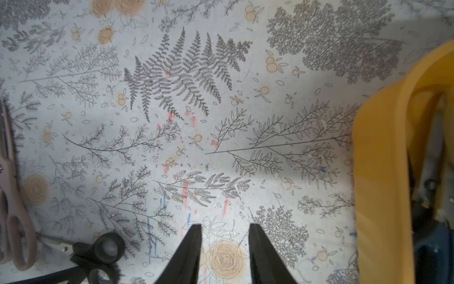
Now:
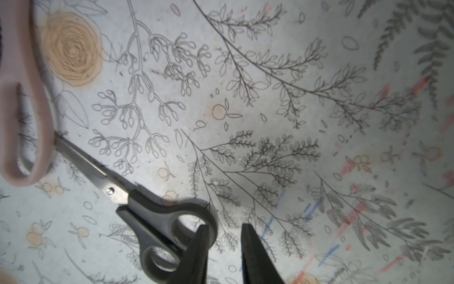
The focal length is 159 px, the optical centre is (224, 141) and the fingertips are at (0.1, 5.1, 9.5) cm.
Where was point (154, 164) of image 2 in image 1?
[83, 222]
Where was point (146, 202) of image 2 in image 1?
[84, 246]
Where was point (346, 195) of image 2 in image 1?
[174, 182]
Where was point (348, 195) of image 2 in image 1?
[175, 182]
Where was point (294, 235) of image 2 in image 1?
[164, 221]
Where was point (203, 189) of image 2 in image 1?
[109, 222]
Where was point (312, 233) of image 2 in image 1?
[172, 215]
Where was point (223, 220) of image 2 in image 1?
[125, 234]
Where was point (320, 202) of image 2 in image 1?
[165, 194]
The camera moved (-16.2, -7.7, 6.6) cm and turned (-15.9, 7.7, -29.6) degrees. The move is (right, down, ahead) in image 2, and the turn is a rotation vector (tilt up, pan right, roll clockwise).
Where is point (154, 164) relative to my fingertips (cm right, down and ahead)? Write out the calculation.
Match in image 1: (83, 222)
Lens distortion: small
Corrected for the turn = (83, 222) rotated by (15.9, -7.7, 29.6) degrees = (33, 90)
Parallax in x = 33 - 154 = -121 px
Pixels from centre = 33 - 224 = -191 px
Depth = (focal length × move right - pixels from centre × move ahead) / parallax = (159 × (-16.2) - (-191) × 6.6) / (-121) = (-2575.8 - (-1260.6)) / (-121) = -1315.2 / (-121) = 10.9 cm
Right of the camera ≈ -4.8 cm
Down from the camera ≈ 1.4 cm
Offset = (right, down, depth) - fingertips = (-4.8, 1.4, 10.9) - (0.1, 5.1, 9.5) = (-4.9, -3.7, 1.4) cm
Between the fingers? no
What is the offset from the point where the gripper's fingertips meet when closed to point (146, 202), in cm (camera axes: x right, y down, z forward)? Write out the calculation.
Match in image 1: (84, 246)
Lens distortion: small
Corrected for the turn = (84, 246) rotated by (15.9, -7.7, 29.6) degrees = (28, 114)
Parallax in x = 28 - 146 = -118 px
Pixels from centre = 28 - 224 = -196 px
Depth = (focal length × move right - pixels from centre × move ahead) / parallax = (159 × (-16.2) - (-196) × 6.6) / (-118) = (-2575.8 - (-1293.6)) / (-118) = -1282.2 / (-118) = 10.9 cm
Right of the camera ≈ -5.4 cm
Down from the camera ≈ 3.9 cm
Offset = (right, down, depth) - fingertips = (-5.4, 3.9, 10.9) - (0.1, 5.1, 9.5) = (-5.5, -1.2, 1.4) cm
Between the fingers? no
